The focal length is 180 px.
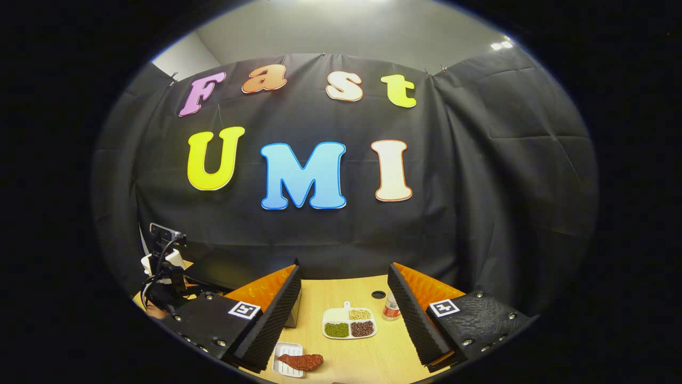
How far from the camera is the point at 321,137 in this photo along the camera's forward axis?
643 millimetres

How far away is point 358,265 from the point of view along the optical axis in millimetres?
646

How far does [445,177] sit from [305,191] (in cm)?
65.9

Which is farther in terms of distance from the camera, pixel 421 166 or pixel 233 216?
pixel 421 166

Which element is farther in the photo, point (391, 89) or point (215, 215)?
point (391, 89)

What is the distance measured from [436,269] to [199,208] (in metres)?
1.164

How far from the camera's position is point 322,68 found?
646mm

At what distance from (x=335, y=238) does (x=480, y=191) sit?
677mm

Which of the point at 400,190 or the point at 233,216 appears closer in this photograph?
the point at 233,216

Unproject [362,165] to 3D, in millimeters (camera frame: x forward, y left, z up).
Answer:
(671, -80, 136)

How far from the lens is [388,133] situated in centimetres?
70.1

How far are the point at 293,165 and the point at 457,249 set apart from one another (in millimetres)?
881

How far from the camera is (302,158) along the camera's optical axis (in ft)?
2.061

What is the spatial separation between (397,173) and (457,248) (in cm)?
53.4

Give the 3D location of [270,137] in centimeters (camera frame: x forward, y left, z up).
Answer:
(60.2, 28.4, 26.3)

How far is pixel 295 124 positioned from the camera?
2.041ft

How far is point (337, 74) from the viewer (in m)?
0.661

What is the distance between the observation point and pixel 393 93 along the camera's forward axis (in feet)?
2.362

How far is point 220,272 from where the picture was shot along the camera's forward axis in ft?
1.770

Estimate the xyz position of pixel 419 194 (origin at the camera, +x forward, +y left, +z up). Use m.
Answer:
(0.712, -0.346, 0.003)

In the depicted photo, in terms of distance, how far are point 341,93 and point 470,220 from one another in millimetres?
888
